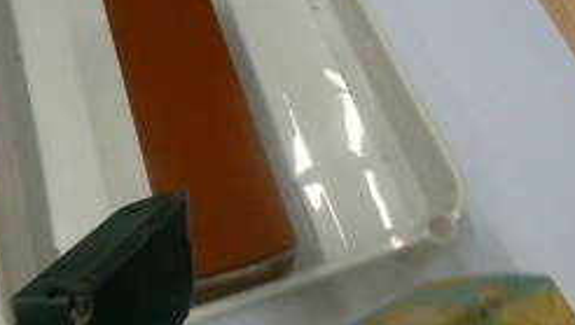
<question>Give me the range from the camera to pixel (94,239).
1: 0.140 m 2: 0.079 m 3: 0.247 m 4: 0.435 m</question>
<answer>2</answer>
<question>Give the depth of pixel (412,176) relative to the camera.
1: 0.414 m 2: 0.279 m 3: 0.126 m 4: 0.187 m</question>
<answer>2</answer>
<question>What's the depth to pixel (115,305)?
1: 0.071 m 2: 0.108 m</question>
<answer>1</answer>
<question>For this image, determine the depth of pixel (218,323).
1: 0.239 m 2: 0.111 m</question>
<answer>1</answer>
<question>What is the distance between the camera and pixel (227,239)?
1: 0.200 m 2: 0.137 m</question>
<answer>1</answer>
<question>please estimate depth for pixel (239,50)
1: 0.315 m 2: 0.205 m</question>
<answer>1</answer>
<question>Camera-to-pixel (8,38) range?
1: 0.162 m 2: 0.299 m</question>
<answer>2</answer>
